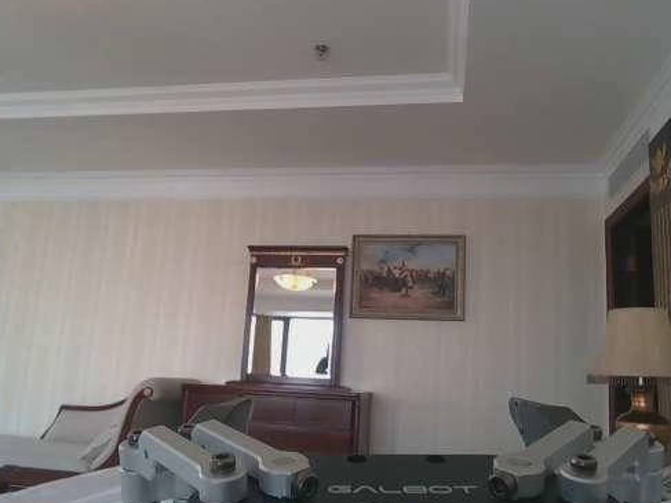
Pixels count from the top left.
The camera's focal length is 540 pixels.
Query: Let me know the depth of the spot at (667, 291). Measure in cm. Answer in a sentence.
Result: Looking through the camera, the spot at (667, 291) is about 239.4 cm away.
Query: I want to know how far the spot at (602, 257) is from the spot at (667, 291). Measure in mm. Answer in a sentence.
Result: The straight-line distance between the spot at (602, 257) and the spot at (667, 291) is 1070 mm.
